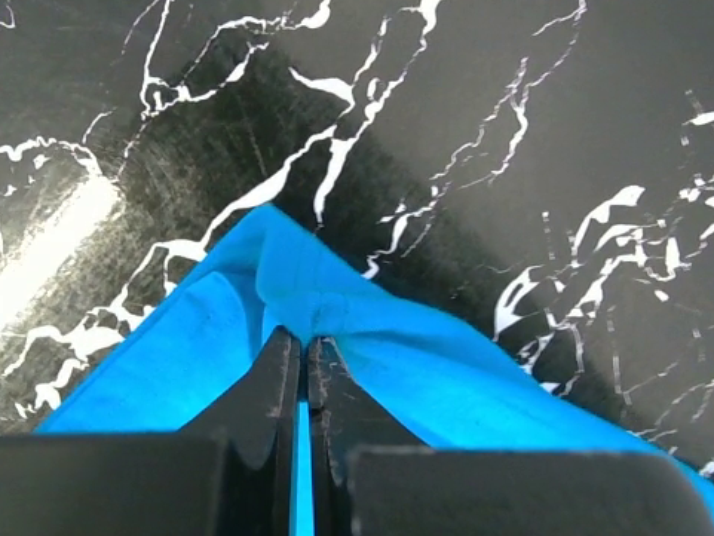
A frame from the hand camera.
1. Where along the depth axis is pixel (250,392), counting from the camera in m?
0.098 meters.
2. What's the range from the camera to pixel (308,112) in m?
0.199 meters.
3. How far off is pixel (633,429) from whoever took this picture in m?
0.252 meters.
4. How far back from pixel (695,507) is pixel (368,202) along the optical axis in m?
0.176 meters.
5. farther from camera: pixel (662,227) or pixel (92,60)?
Pixel (662,227).
